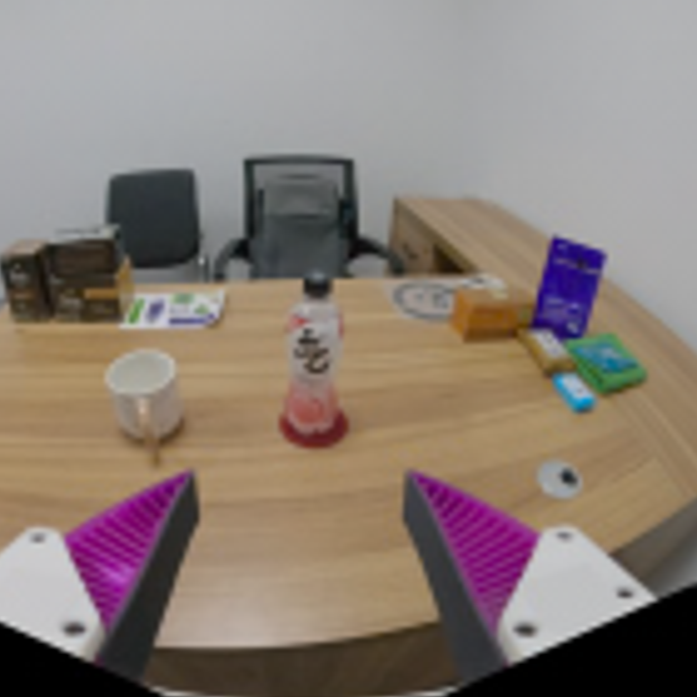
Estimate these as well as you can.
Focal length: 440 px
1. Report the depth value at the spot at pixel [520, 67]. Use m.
about 1.347 m
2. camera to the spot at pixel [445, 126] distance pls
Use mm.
about 1860 mm
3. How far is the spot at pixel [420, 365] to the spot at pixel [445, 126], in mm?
about 1615 mm
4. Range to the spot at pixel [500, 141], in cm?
about 161.8 cm
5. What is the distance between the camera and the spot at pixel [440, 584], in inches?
about 4.2 in
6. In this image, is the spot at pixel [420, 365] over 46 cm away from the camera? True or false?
true
